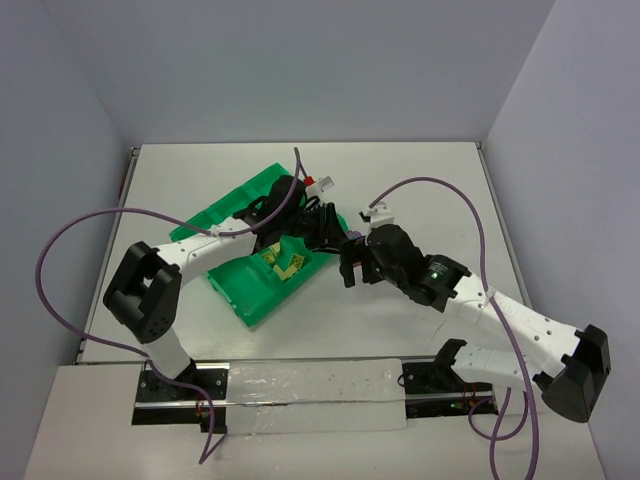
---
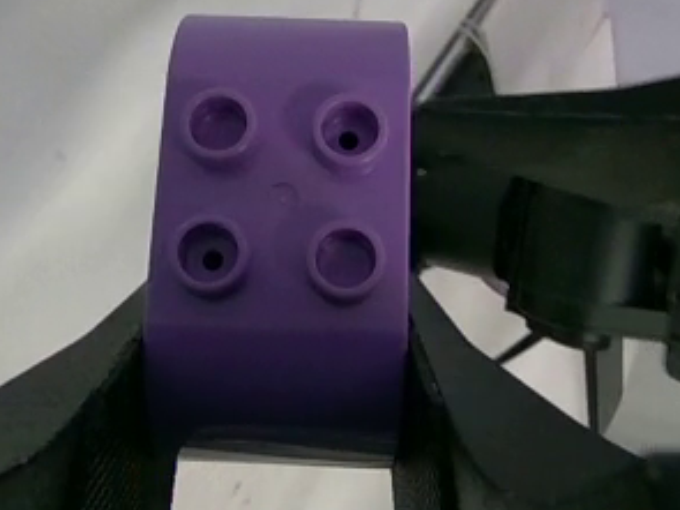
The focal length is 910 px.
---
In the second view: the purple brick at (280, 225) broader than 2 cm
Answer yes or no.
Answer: yes
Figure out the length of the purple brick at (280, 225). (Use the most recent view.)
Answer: 5.7 cm
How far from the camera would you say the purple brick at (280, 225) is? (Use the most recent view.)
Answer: 11.1 cm
